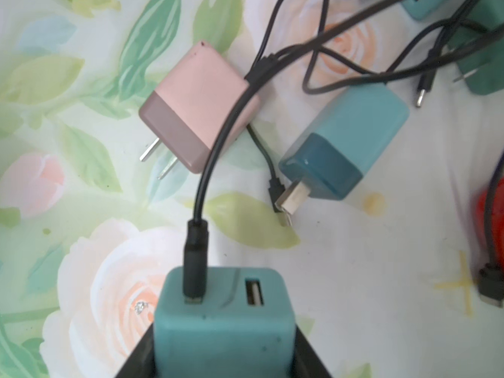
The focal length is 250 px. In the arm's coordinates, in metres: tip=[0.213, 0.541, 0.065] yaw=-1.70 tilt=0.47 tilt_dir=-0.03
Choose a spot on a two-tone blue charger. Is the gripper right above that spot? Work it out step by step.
Two-tone blue charger: pixel (342, 142)
Where the gripper would land: (227, 283)
Error right in the picture: about 0.045 m
Error up in the picture: about 0.066 m
Picture right, in the arm's axes = (cos(yaw), sin(yaw)) = (cos(-1.70), sin(-1.70)) = (-0.129, -0.992)
Picture up, in the arm's axes = (-sin(yaw), cos(yaw)) = (0.992, -0.129)
Move = error right * picture right + error up * picture up = 0.045 * (-0.129, -0.992) + 0.066 * (0.992, -0.129) = (0.060, -0.053) m
Target = tip + move = (0.213, 0.541) + (0.060, -0.053) = (0.273, 0.488) m
Length of the move = sqrt(0.060^2 + (-0.053)^2) = 0.080 m
Lined up (within 0.02 m)? 0.080 >= 0.02, so no
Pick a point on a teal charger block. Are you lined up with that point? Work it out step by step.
Teal charger block: pixel (221, 340)
Where the gripper would land: (227, 283)
Error right in the picture: about 0.001 m
Error up in the picture: about 0.011 m (measured in the arm's xy plane; from this camera angle, the point appears below the landing spot)
Picture right, in the arm's axes = (cos(yaw), sin(yaw)) = (cos(-1.70), sin(-1.70)) = (-0.129, -0.992)
Picture up, in the arm's axes = (-sin(yaw), cos(yaw)) = (0.992, -0.129)
Move = error right * picture right + error up * picture up = 0.001 * (-0.129, -0.992) + 0.011 * (0.992, -0.129) = (0.011, -0.002) m
Target = tip + move = (0.213, 0.541) + (0.011, -0.002) = (0.224, 0.539) m
Length of the move = sqrt(0.011^2 + (-0.002)^2) = 0.011 m
Lined up (within 0.02 m)? 0.011 < 0.02, so yes
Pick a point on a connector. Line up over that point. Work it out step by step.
Connector: pixel (492, 289)
Where the gripper would land: (227, 283)
Error right in the picture: about 0.133 m
Error up in the picture: about 0.004 m
Picture right, in the arm's axes = (cos(yaw), sin(yaw)) = (cos(-1.70), sin(-1.70)) = (-0.129, -0.992)
Picture up, in the arm's axes = (-sin(yaw), cos(yaw)) = (0.992, -0.129)
Move = error right * picture right + error up * picture up = 0.133 * (-0.129, -0.992) + 0.004 * (0.992, -0.129) = (-0.013, -0.132) m
Target = tip + move = (0.213, 0.541) + (-0.013, -0.132) = (0.200, 0.409) m
Length of the move = sqrt((-0.013)^2 + (-0.132)^2) = 0.133 m
Lined up before moving (within 0.02 m)? 0.133 >= 0.02, so no
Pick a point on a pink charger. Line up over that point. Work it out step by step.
Pink charger: pixel (199, 109)
Where the gripper would land: (227, 283)
Error right in the picture: about -0.012 m
Error up in the picture: about 0.081 m
Picture right, in the arm's axes = (cos(yaw), sin(yaw)) = (cos(-1.70), sin(-1.70)) = (-0.129, -0.992)
Picture up, in the arm's axes = (-sin(yaw), cos(yaw)) = (0.992, -0.129)
Move = error right * picture right + error up * picture up = -0.012 * (-0.129, -0.992) + 0.081 * (0.992, -0.129) = (0.082, 0.001) m
Target = tip + move = (0.213, 0.541) + (0.082, 0.001) = (0.295, 0.542) m
Length of the move = sqrt(0.082^2 + 0.001^2) = 0.082 m
Lined up before moving (within 0.02 m)? 0.082 >= 0.02, so no
